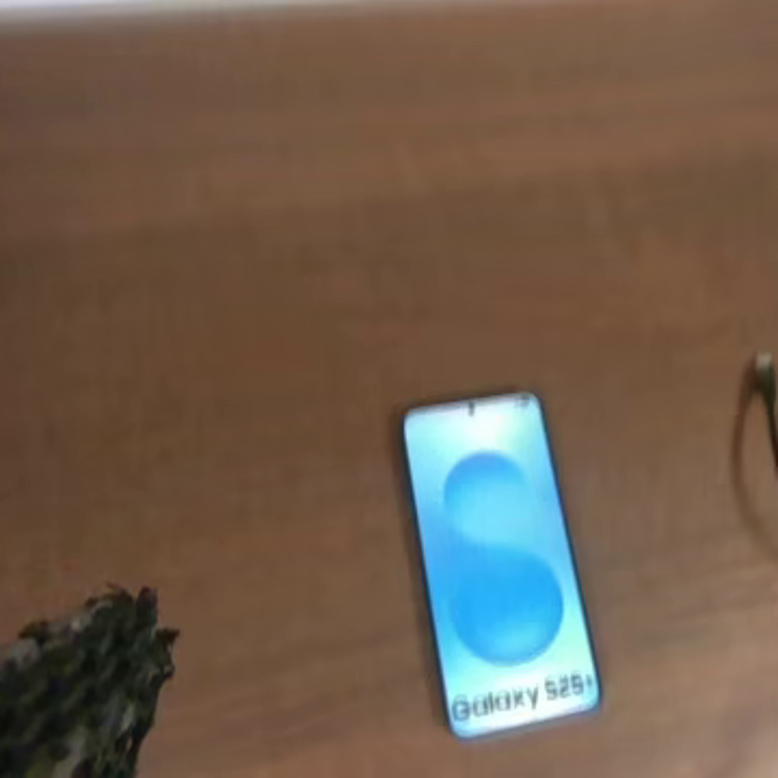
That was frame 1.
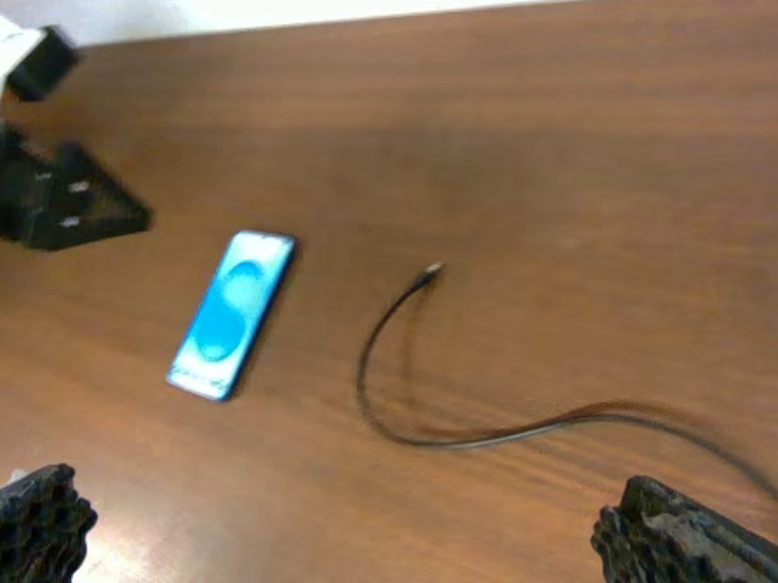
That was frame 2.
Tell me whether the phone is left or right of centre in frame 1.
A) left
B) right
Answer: B
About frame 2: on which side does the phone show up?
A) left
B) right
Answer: A
